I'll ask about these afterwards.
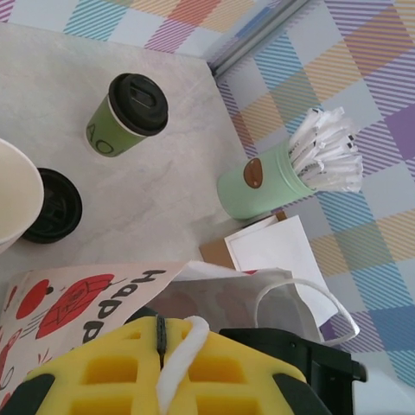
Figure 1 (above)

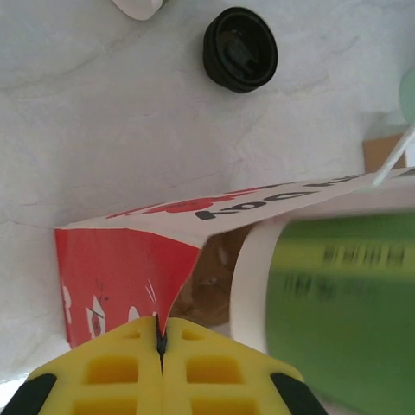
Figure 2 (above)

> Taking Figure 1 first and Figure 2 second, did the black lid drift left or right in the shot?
right
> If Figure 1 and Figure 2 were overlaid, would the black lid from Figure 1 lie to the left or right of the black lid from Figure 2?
left
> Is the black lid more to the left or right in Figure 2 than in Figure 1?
right
